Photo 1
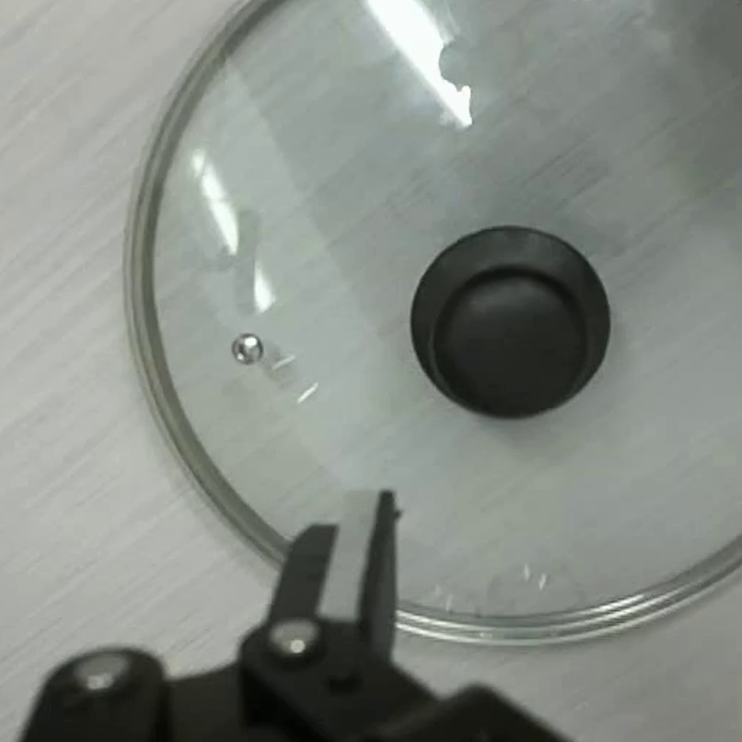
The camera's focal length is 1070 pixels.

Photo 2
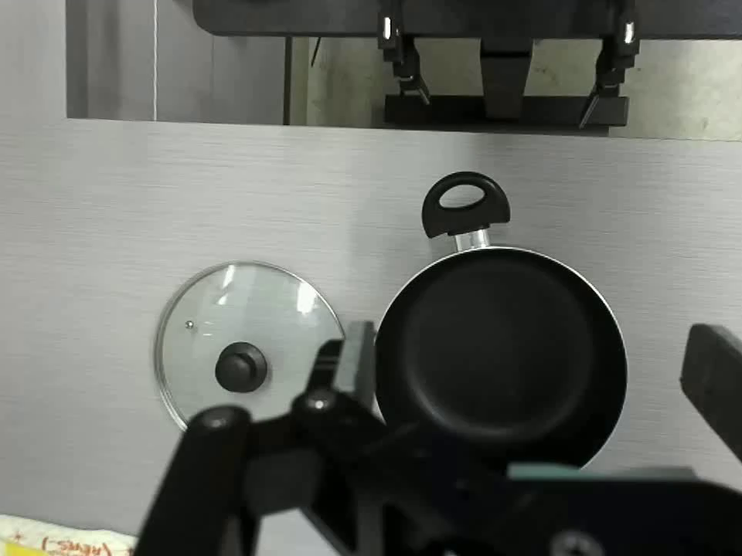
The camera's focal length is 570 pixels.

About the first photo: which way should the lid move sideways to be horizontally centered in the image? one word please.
left

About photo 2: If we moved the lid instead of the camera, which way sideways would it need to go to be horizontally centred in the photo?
right

